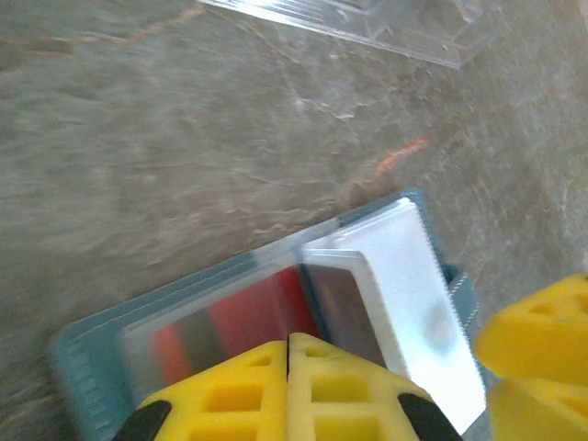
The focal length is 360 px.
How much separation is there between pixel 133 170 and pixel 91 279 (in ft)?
0.11

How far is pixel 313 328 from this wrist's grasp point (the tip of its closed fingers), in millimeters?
37

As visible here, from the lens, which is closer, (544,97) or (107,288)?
(107,288)

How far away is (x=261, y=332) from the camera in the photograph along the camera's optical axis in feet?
0.39

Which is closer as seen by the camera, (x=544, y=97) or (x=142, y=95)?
(x=142, y=95)

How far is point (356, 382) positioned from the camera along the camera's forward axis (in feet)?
0.23

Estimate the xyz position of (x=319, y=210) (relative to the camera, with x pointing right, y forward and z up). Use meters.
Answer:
(0.012, 0.146, 0.004)

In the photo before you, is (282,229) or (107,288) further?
(282,229)

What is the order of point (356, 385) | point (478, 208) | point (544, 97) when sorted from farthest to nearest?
1. point (544, 97)
2. point (478, 208)
3. point (356, 385)

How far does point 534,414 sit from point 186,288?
0.294 ft

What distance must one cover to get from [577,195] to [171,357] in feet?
1.31

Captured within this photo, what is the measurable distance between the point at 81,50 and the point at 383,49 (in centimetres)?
15.6

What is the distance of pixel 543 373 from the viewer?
0.310 ft

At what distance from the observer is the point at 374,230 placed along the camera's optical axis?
0.14 meters

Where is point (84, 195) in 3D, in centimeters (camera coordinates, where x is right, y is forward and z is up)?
(-5.6, 9.7, 0.7)

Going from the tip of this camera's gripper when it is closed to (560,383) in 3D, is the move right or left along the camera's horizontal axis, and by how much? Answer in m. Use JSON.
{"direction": "right", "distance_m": 0.055}

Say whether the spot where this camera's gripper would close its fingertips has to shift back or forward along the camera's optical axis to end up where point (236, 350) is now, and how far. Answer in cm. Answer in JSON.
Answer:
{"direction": "forward", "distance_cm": 1.8}

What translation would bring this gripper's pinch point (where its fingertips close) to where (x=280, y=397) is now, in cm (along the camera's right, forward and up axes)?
(-0.3, -3.0, 0.4)

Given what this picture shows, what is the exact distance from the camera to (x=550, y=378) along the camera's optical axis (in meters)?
0.09

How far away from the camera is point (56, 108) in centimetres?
9.8

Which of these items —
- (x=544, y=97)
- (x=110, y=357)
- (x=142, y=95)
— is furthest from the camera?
(x=544, y=97)

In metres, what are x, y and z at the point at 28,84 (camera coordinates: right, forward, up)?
(-0.070, 0.095, 0.037)

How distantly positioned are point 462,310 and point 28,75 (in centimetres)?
18.8

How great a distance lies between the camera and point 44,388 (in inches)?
3.28

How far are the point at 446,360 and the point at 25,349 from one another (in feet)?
0.48

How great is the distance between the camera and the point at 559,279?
0.899 feet

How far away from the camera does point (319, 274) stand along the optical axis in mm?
126
